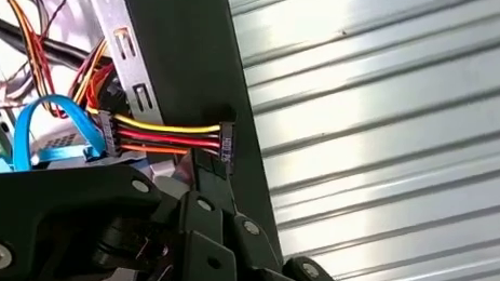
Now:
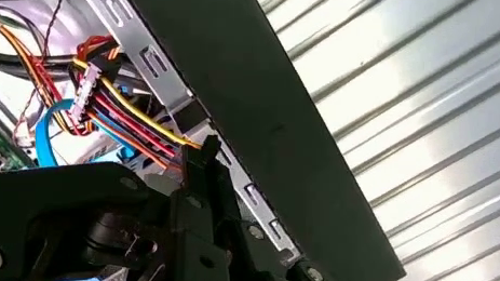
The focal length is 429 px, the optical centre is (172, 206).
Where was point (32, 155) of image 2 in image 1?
[1, 118]
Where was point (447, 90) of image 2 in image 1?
[384, 180]
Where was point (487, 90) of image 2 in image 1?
[415, 190]
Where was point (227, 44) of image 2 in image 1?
[209, 105]
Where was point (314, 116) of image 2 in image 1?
[263, 185]
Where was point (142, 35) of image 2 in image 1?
[140, 72]
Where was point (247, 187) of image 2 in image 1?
hidden
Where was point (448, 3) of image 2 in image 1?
[406, 110]
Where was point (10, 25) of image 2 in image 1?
out of view
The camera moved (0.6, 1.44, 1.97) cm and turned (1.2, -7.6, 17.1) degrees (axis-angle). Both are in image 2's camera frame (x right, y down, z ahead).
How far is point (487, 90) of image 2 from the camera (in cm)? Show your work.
Match in image 1: (415, 190)
Lens distortion: too large to triangulate
Depth ≈ 33.9 cm
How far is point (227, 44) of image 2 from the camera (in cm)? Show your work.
Match in image 1: (209, 105)
Lens distortion: small
With the camera's turn undone = (209, 105) rotated by (-1.2, 7.6, -17.1) degrees = (235, 98)
Parallax in y = 98 - 44 = 54 px
Pixels from centre = 98 - 206 = -108 px
Depth = (focal length * move down - pixels from centre * move ahead) / parallax = (429 * 1.44 - (-108) * 1.97) / 54 = (617.76 - (-212.76)) / 54 = 830.52 / 54 = 15.4 cm
